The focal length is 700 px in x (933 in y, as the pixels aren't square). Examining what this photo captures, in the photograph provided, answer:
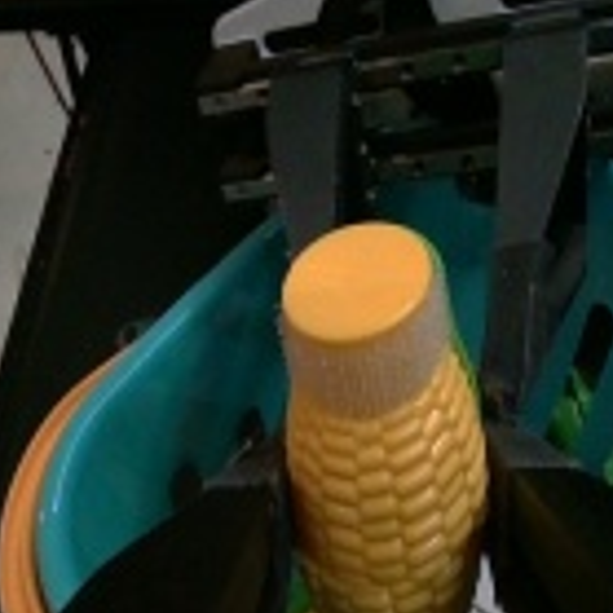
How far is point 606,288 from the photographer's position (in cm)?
24.1

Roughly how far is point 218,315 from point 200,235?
0.201m

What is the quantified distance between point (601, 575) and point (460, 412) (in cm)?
3.5

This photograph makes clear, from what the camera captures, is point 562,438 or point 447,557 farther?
point 562,438

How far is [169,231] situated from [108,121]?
94 millimetres

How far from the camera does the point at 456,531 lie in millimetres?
109

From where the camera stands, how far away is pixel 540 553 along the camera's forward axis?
93mm

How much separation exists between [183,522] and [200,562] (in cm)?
1.2

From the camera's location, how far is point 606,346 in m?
0.250

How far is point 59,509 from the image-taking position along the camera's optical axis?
0.180 meters

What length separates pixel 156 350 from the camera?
19.9cm

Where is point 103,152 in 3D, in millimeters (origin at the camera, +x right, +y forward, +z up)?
(-128, 450, 73)

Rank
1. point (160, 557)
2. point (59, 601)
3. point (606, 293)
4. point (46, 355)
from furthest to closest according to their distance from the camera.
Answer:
1. point (46, 355)
2. point (606, 293)
3. point (59, 601)
4. point (160, 557)

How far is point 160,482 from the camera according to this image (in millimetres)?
216

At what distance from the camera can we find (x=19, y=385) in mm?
361

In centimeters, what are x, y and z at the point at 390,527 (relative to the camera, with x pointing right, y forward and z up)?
(1.3, 10.6, -2.6)

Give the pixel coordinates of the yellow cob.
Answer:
(377,465)

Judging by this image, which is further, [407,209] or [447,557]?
[407,209]
